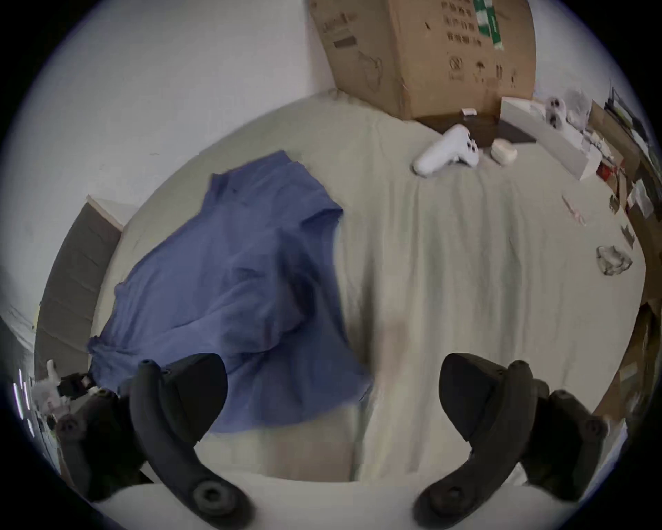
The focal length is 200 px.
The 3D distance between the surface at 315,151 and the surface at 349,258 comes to 256 millimeters.
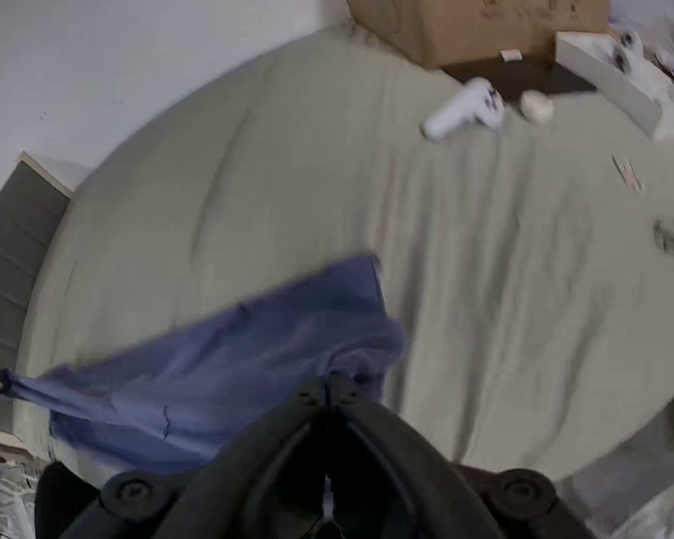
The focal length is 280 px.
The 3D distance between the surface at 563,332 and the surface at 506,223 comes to 120 millimeters.
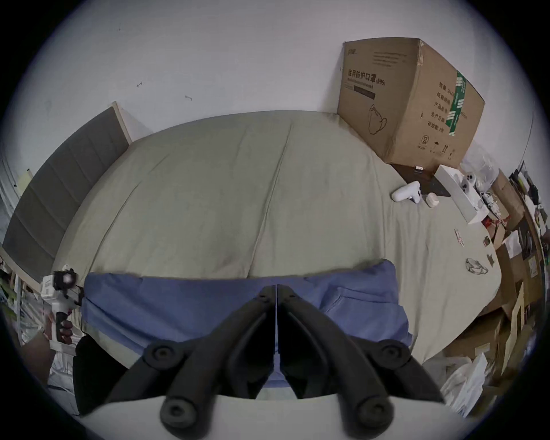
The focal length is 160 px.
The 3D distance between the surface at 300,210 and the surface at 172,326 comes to 339 millimeters.
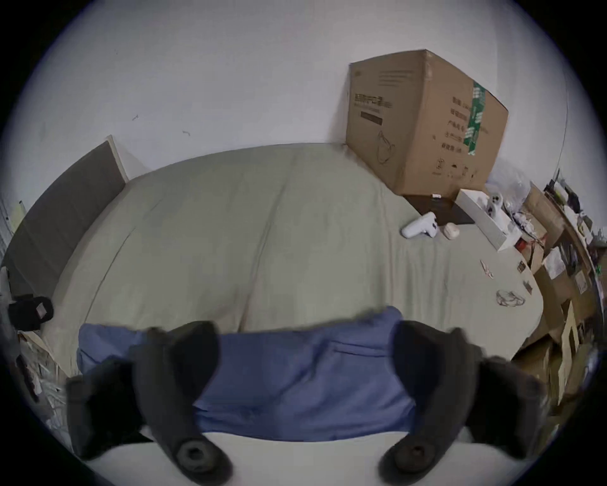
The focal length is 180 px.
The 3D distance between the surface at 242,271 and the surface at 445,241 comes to 522 millimeters.
